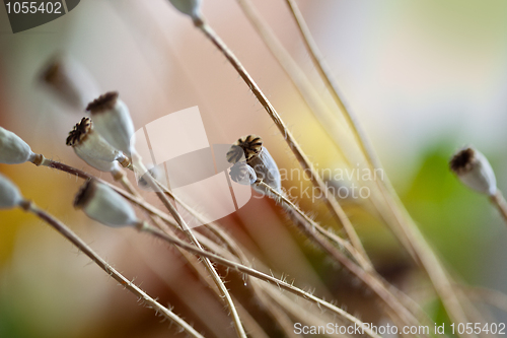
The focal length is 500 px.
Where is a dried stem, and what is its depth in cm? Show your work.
Pixel: (288, 137)
Opposite edges: (201, 19), (367, 259)
Span in pixels = √((367 - 201)² + (259 - 19)²) = 292 px
Actual span ≈ 8.7 cm
Depth = focal length · actual span / span in pixels = 500 · 8.7 / 292 = 14.9 cm
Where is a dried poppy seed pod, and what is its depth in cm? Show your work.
Pixel: (104, 205)
Opposite edges: (79, 191), (138, 223)
Span in pixels = √((138 - 79)² + (223 - 191)²) = 67 px
Actual span ≈ 1.5 cm
Depth = focal length · actual span / span in pixels = 500 · 1.5 / 67 = 11.2 cm
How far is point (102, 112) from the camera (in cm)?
11.7
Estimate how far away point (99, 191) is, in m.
0.11
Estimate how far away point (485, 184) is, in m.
0.14
